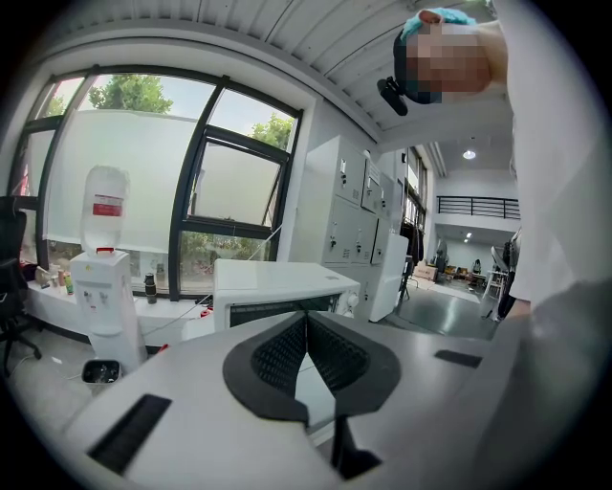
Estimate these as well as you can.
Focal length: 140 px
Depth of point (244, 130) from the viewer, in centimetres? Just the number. 119
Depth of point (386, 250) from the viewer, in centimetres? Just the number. 142
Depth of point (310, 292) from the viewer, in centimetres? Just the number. 35
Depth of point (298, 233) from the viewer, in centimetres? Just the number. 117
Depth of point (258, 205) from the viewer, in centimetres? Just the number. 152
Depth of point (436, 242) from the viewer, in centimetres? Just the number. 477
